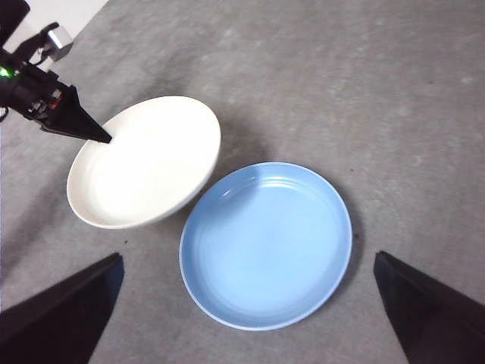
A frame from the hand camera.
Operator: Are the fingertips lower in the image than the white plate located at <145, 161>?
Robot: yes
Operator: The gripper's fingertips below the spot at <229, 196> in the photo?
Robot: yes
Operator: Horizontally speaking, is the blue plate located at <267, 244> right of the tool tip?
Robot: yes
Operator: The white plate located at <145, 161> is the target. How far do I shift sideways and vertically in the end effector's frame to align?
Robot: 13.6 centimetres to the left and 6.6 centimetres down
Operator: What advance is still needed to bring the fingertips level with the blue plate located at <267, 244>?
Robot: about 23.8 centimetres
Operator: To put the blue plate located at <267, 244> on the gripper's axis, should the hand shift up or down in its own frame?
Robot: down
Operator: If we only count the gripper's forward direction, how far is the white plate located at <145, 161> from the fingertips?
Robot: about 32.3 centimetres
